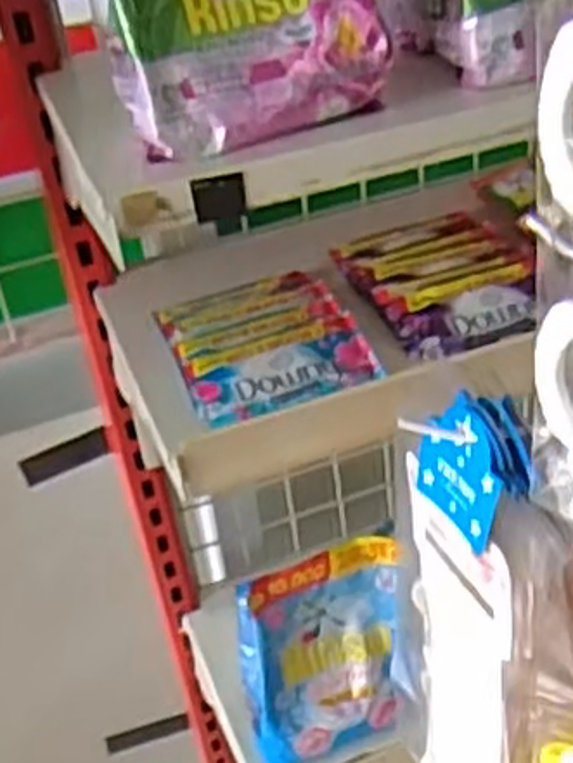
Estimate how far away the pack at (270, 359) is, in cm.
72.7
